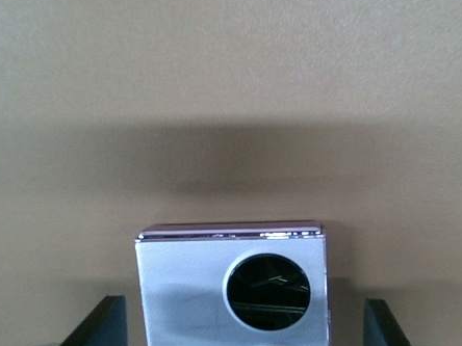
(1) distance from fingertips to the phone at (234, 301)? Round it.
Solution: Approximately 2 cm.
